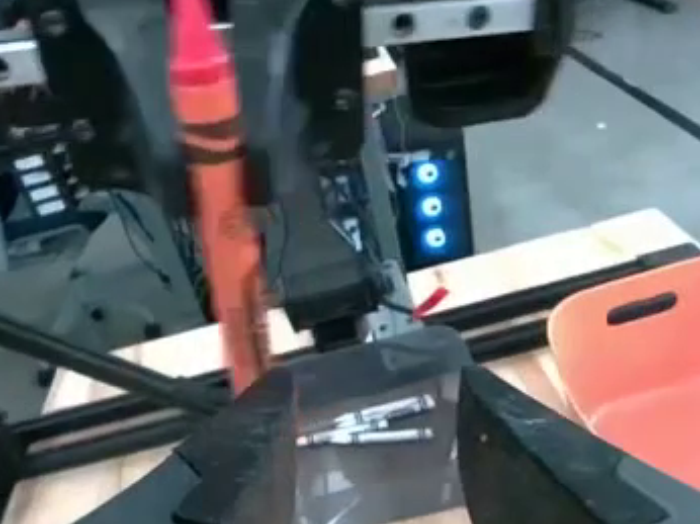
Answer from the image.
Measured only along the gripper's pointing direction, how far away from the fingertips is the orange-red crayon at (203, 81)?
8 millimetres

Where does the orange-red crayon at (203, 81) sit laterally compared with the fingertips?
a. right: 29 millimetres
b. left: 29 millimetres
b.

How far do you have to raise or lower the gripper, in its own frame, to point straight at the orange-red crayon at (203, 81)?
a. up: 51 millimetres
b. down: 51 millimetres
a.

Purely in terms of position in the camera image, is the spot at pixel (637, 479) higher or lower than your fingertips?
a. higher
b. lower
b.

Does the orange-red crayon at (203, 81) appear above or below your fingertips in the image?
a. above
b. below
a.

